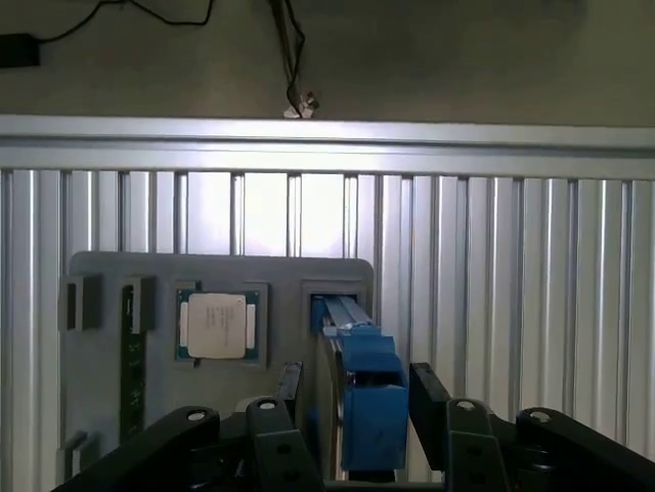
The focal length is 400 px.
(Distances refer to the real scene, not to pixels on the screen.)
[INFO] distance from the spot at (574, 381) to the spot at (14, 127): 17 in
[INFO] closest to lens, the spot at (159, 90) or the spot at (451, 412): The spot at (451, 412)
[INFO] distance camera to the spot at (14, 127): 11 in
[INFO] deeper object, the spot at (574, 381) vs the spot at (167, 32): The spot at (167, 32)
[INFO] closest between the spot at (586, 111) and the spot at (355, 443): The spot at (355, 443)
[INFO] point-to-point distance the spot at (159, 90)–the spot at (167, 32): 6 in
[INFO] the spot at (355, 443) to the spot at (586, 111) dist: 51 in
